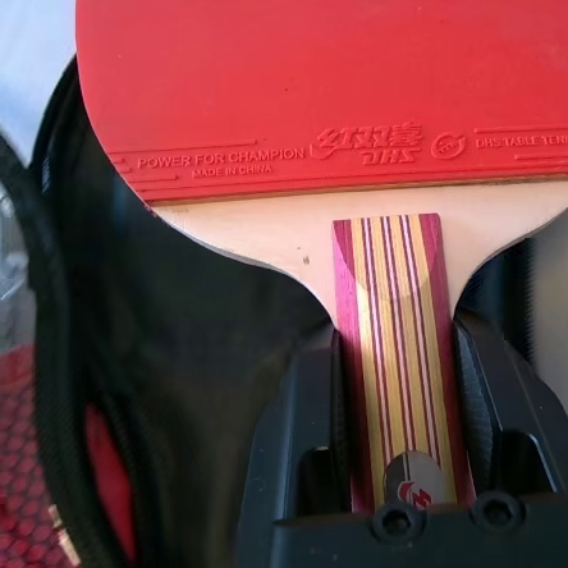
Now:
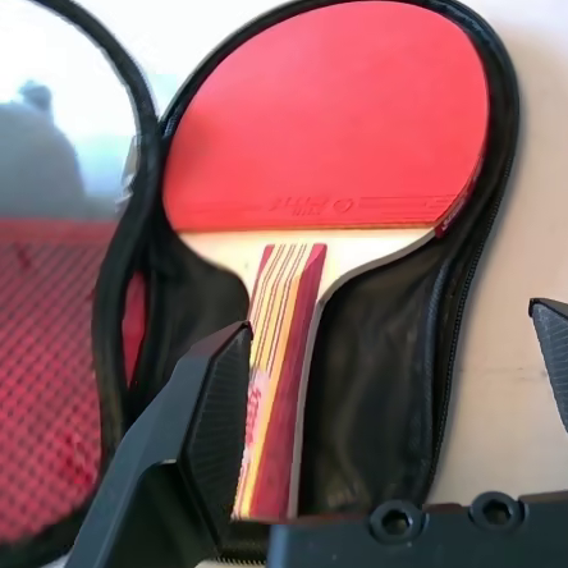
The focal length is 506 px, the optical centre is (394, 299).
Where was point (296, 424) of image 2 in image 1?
hidden
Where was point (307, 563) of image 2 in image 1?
on the gripper
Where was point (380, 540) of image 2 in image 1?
on the gripper
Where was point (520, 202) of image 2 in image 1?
hidden
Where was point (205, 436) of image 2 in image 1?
on the gripper
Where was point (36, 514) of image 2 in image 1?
out of view
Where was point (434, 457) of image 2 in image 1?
hidden
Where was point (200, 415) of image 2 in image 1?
on the gripper
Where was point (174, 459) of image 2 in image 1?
on the gripper
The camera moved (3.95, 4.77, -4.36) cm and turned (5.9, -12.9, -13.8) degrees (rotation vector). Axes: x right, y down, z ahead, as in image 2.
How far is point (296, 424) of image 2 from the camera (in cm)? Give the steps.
In image 1: hidden, so can't triangulate
Depth ≈ 17.4 cm
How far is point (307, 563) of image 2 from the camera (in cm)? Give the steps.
In image 1: it moves with the camera, so can't triangulate
Depth ≈ 5.9 cm
